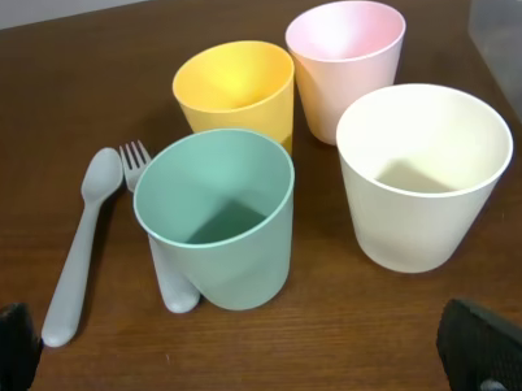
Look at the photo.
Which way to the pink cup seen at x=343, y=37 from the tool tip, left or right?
right

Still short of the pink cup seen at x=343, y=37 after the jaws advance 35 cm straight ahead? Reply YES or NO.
NO

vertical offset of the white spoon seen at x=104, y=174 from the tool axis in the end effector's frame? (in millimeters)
down 75

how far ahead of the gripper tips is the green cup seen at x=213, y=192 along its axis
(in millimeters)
150

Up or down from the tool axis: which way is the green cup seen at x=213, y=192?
down

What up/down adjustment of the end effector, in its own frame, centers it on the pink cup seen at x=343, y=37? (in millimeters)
up 26

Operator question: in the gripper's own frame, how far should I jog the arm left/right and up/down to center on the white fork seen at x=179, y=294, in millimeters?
left 37, down 103

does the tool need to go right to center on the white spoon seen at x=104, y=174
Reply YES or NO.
NO

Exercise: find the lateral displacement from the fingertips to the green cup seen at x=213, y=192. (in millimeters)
left 17

